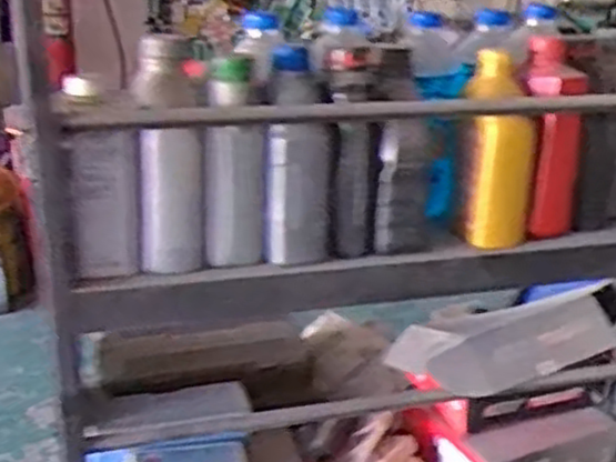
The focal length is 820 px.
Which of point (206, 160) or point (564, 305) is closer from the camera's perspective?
point (206, 160)

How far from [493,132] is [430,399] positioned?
338 millimetres

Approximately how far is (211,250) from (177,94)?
0.166 metres

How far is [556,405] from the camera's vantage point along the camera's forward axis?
3.559 feet

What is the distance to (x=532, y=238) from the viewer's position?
0.967m

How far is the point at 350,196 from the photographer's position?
2.873 ft

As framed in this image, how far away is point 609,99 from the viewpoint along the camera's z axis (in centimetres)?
92.3

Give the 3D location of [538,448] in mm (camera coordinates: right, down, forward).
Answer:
(299, 281, 1057)

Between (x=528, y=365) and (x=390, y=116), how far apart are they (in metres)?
0.387

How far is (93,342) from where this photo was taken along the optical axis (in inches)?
47.09

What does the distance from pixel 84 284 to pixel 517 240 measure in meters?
0.493

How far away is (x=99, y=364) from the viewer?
3.871 feet

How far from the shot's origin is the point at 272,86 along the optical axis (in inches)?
33.75

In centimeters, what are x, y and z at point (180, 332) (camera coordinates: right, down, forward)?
(-18.6, 14.8, 119.8)

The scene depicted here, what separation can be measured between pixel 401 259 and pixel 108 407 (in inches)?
16.48

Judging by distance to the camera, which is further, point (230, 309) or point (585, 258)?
point (585, 258)

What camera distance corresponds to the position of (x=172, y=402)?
3.553ft

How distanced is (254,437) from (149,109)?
18.70 inches

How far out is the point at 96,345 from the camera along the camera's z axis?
1.173m

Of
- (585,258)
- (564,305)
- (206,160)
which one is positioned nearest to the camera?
(206,160)

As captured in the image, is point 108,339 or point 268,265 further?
point 108,339

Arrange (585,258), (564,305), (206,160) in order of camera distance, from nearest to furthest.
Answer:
(206,160)
(585,258)
(564,305)

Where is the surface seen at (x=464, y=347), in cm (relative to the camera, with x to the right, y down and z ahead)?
(19.8, 14.6, 103.1)
